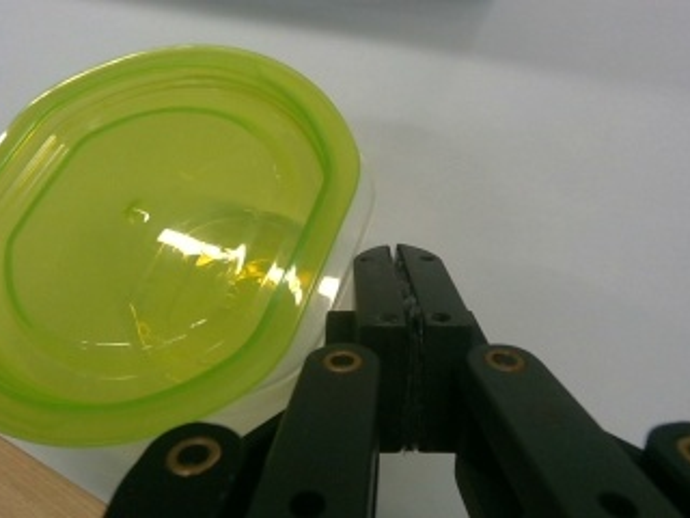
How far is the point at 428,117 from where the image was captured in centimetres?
18.9

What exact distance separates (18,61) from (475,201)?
251mm

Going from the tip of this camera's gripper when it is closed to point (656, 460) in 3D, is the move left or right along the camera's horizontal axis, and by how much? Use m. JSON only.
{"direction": "right", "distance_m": 0.027}

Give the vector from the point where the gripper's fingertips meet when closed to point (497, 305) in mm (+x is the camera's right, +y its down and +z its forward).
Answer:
(39, 9, 40)

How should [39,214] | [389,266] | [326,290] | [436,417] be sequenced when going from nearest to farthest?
[436,417] < [389,266] < [326,290] < [39,214]

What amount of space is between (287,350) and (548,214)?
0.331 feet

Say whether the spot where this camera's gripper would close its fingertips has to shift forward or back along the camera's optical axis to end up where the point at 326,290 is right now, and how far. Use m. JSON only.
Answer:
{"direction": "forward", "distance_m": 0.052}

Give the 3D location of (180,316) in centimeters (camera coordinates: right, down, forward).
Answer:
(-5.8, 2.0, 16.5)

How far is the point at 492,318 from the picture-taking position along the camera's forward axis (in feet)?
0.49

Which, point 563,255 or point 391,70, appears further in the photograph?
point 391,70

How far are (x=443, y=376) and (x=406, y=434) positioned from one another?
0.01 m

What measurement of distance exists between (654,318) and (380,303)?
105 millimetres

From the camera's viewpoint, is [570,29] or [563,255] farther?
[570,29]

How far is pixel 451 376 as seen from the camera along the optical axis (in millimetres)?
78

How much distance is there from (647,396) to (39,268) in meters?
0.21

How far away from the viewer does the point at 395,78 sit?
20.1 cm

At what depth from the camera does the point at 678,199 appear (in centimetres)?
15.7

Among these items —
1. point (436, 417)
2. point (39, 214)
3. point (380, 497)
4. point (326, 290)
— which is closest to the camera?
point (436, 417)

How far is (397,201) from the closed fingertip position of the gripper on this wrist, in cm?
6.9

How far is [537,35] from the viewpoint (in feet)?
0.65

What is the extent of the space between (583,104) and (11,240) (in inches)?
9.03

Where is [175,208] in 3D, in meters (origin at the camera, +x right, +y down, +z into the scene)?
(-0.065, -0.020, 0.182)

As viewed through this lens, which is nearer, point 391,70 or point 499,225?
point 499,225

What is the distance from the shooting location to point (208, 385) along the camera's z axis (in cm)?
14.2

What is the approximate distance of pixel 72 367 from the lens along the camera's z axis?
0.16m

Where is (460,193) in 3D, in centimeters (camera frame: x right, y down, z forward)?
(4.3, -2.4, 17.2)

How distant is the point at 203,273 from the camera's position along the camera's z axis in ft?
0.56
